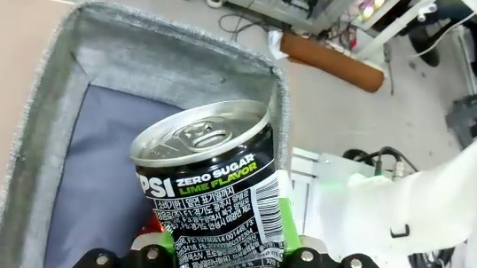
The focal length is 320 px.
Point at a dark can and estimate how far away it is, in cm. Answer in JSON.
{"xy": [212, 205], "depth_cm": 10.2}
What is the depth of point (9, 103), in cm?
33.0
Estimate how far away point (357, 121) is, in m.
1.273
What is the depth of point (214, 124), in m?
0.110
